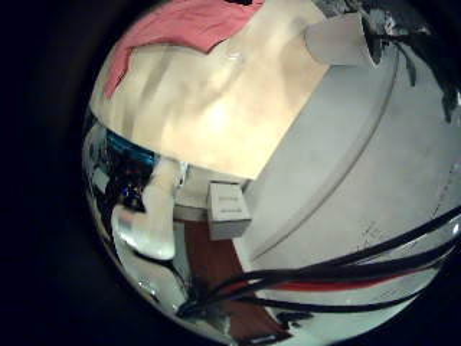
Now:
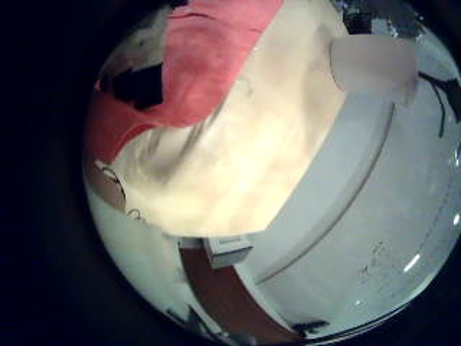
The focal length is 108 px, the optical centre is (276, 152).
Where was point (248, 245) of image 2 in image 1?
[248, 217]
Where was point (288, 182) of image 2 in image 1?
[273, 131]
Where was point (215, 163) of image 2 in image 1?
[220, 98]
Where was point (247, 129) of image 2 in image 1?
[241, 80]
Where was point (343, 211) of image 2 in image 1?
[335, 187]
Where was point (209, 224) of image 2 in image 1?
[208, 151]
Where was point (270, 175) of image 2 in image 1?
[256, 118]
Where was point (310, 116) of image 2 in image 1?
[289, 79]
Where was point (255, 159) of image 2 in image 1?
[246, 101]
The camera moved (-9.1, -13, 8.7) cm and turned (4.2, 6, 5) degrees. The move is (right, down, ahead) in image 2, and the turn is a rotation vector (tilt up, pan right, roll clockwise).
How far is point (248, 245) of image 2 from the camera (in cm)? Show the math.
Same point in image 1: (248, 217)
Lens distortion: too large to triangulate
Estimated depth ≈ 81.2 cm
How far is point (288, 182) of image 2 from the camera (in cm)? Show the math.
Same point in image 1: (273, 131)
Lens distortion: small
Without the rotation = (273, 131) rotated by (-4.2, -6, -5) degrees = (260, 140)
Shift in y = 140 − 182 = -42 px
Pixels from centre = 140 − 152 = -12 px
Depth = (focal length × move down − pixels from centre × move ahead) ÷ shift = (108 × (-13) − (-12) × 8.7) ÷ (-42) = (-1404 − (-104.4)) ÷ (-42) = -1299.6 ÷ (-42) = 30.9 cm
